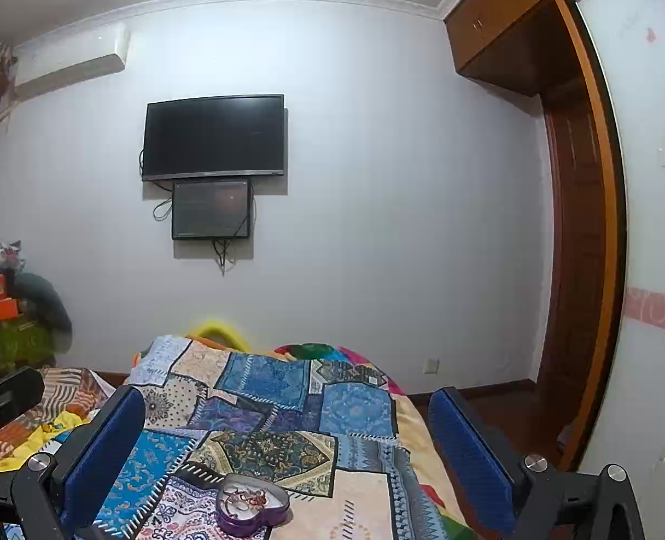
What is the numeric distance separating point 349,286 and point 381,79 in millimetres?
1181

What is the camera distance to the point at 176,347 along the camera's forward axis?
92.9cm

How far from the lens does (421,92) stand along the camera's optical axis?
173.1 centimetres

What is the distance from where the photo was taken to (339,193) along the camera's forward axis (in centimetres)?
170.2

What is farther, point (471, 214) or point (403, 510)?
point (471, 214)

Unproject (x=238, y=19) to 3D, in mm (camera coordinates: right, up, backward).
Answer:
(-477, 1488, -1523)

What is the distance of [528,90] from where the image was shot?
69.78 inches

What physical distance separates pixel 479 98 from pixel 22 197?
114.09 inches

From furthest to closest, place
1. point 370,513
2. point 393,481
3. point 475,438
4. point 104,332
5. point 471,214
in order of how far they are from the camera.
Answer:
point 471,214 > point 104,332 > point 393,481 > point 370,513 > point 475,438

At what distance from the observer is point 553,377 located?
69.18 inches

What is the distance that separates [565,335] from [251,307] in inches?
73.89

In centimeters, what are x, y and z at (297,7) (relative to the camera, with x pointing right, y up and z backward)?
(-13.3, 158.7, -157.3)

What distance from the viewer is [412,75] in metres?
1.715

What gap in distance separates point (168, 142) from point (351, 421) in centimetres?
149.8

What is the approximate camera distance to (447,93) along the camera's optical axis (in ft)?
5.772

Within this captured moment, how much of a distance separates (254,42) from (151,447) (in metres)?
1.941

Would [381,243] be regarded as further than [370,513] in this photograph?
Yes

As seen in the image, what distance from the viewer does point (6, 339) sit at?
1.017 m

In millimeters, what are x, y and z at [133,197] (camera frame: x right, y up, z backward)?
(-1027, 403, -1524)

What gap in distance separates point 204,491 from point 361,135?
1704 millimetres

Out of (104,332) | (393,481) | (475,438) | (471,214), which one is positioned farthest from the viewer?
(471,214)

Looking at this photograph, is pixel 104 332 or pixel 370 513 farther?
pixel 104 332

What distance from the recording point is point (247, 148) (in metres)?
1.540
